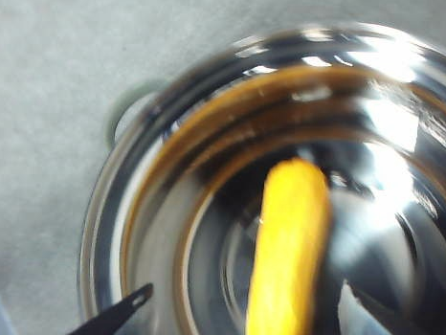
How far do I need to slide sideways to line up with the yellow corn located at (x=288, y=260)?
Right by 2.4 centimetres.
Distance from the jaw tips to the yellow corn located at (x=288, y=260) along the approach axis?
11.3 centimetres.
